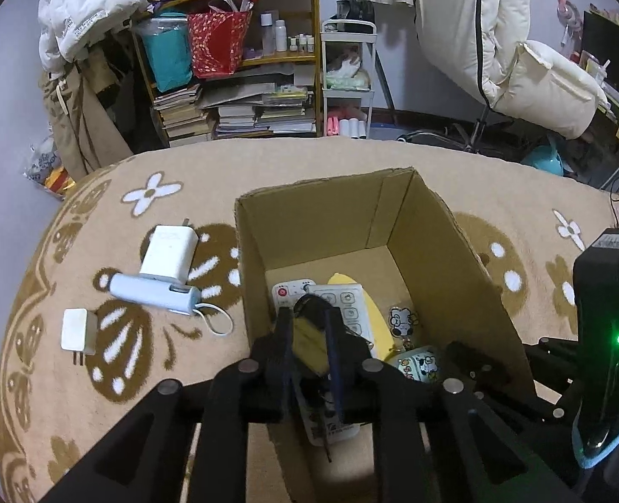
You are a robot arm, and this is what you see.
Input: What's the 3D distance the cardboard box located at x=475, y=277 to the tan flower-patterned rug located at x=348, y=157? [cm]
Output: around 28.9 centimeters
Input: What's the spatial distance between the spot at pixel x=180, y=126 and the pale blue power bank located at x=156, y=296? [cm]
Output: around 97.8 centimeters
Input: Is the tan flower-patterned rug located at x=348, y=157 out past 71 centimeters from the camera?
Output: no
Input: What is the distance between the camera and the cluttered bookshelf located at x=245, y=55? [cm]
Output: around 75.7 centimeters
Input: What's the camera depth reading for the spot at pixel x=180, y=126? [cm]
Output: around 92.2 centimeters
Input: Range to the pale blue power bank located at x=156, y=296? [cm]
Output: around 22.9 centimeters
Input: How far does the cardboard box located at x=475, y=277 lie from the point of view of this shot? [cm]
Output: around 15.0 centimeters
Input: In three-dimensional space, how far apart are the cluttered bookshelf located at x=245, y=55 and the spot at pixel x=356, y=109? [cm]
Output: around 54.8 centimeters
